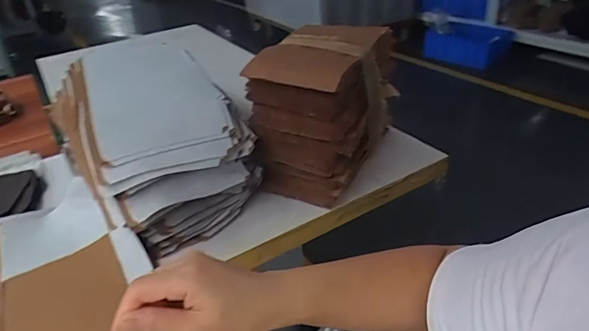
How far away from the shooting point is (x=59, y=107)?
2.384 feet

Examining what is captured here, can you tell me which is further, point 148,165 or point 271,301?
point 148,165

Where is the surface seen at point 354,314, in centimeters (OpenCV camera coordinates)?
(5.1, 12.9, 37.6)

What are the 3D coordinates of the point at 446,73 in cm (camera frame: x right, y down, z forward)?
(88.3, -53.5, 254.0)

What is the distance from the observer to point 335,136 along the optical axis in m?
0.566

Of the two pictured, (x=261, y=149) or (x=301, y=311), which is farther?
(x=261, y=149)

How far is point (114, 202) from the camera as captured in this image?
1.751 ft

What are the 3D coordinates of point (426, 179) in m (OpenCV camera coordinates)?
(0.211, 0.022, 0.700)

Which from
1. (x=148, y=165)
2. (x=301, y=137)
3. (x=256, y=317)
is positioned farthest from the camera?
(x=301, y=137)

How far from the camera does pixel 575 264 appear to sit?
24.6 centimetres

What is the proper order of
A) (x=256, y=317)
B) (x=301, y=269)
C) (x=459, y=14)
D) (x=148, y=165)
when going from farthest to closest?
1. (x=459, y=14)
2. (x=148, y=165)
3. (x=301, y=269)
4. (x=256, y=317)

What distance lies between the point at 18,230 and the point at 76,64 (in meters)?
0.292

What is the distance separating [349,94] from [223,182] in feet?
0.650

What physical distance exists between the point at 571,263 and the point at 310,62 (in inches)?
15.92

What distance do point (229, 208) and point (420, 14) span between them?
242.2cm

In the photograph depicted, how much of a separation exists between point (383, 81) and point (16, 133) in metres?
0.792

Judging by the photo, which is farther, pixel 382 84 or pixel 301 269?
pixel 382 84

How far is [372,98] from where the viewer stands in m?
0.624

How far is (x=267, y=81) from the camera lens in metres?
0.566

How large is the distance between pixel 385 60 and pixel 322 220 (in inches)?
9.87

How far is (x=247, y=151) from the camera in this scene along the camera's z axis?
59.1cm

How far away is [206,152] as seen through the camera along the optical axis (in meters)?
0.551

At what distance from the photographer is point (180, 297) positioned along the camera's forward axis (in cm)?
30.8
